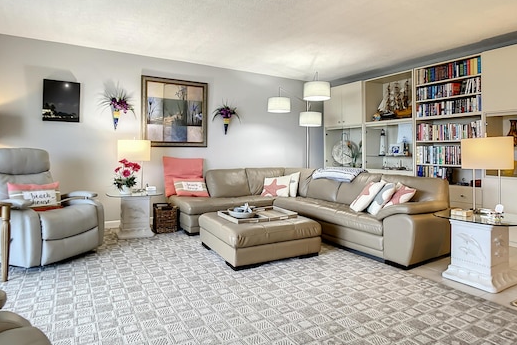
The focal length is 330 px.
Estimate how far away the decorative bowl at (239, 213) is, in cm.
343.5
